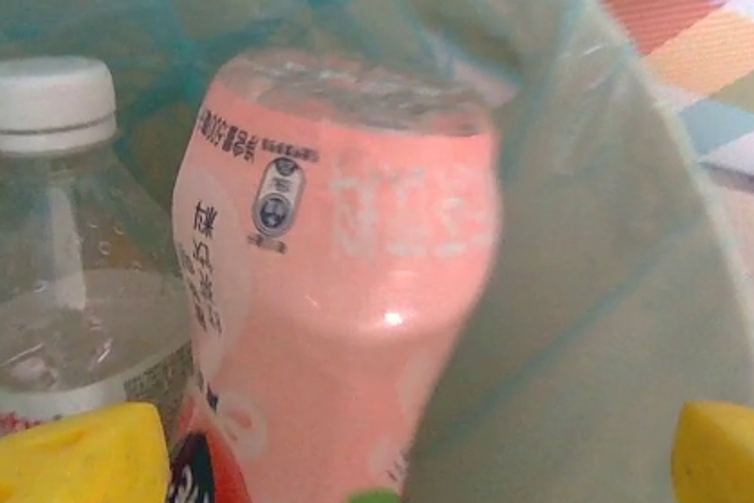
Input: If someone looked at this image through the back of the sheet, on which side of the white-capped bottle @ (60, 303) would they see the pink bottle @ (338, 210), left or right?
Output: Left
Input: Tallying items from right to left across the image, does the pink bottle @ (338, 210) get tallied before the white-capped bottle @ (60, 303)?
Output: Yes
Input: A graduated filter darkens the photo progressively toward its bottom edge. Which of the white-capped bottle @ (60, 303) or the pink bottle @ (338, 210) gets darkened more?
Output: The white-capped bottle
